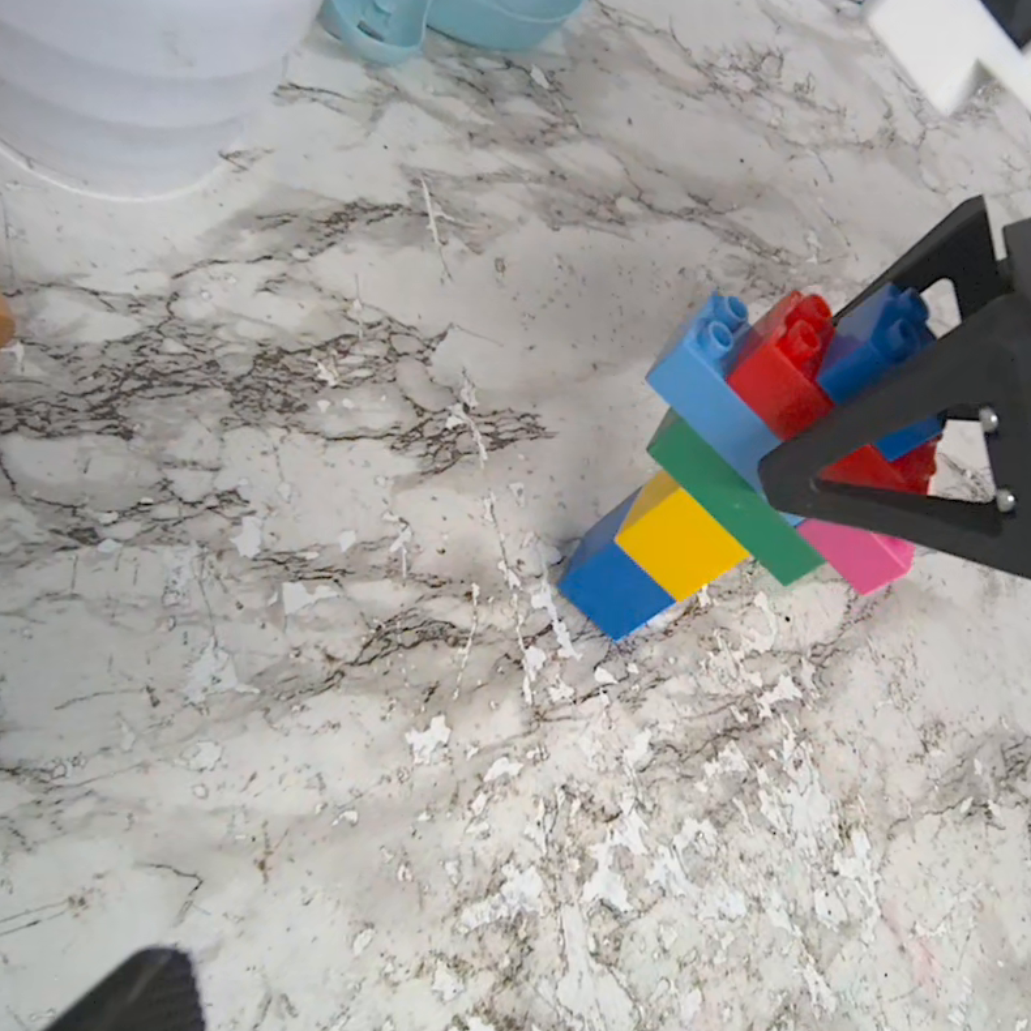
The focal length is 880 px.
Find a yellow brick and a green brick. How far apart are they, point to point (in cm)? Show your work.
Yellow brick: pixel (676, 542), depth ≈ 28.1 cm
Green brick: pixel (676, 449), depth ≈ 25.4 cm
Difference in the image plane ≈ 2.7 cm
Depth difference = 28.1 − 25.4 = 2.7 cm
Total distance = √(difference in the image plane² + depth difference²) = √(2.7² + 2.7²) = 3.8 cm
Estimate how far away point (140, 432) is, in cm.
27.8
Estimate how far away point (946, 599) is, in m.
0.465
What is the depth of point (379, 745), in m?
0.282
